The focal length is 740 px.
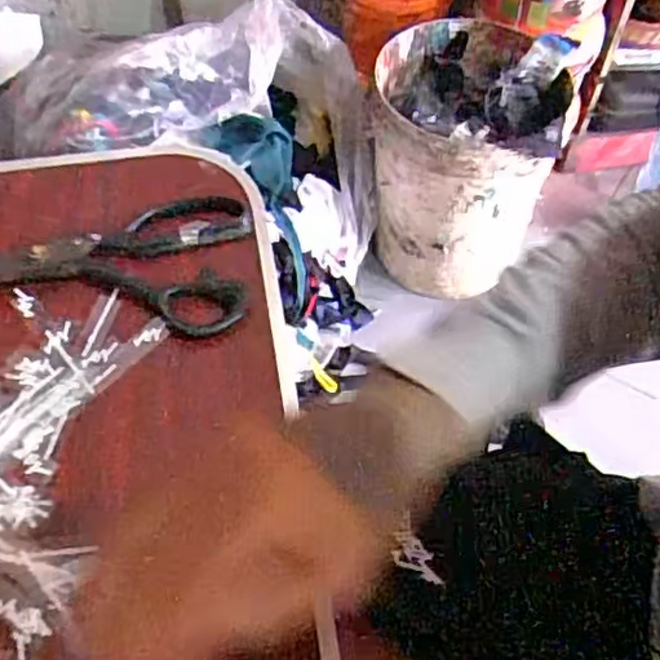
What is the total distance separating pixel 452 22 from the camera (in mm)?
1116

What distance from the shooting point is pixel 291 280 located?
1162 mm

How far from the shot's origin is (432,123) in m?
1.05

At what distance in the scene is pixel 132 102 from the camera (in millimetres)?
1056

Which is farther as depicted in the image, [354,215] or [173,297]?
[354,215]

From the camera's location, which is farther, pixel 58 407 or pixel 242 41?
pixel 242 41

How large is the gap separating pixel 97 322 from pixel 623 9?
1057 mm

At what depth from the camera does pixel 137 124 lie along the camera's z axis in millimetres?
1034

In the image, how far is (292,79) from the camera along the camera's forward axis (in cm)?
111.2

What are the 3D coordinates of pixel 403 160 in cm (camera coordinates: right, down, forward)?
(10.7, -24.1, 104.1)

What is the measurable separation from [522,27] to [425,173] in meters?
0.29

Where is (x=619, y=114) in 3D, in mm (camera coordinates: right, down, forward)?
(544, -406, 1341)

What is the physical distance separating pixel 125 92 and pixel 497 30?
55.4cm

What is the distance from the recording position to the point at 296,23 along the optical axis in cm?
107.6

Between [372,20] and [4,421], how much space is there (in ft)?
3.19

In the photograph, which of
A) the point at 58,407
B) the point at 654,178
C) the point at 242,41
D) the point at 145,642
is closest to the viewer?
the point at 145,642

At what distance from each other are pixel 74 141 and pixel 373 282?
0.52m

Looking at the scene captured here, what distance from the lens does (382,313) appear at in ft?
4.11

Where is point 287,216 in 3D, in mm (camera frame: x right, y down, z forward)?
(-60, -170, 1111)

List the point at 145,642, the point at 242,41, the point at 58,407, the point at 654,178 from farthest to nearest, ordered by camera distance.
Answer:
the point at 654,178
the point at 242,41
the point at 58,407
the point at 145,642

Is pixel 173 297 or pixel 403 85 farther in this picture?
pixel 403 85

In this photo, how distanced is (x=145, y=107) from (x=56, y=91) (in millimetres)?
201

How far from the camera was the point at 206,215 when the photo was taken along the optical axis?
0.51 meters
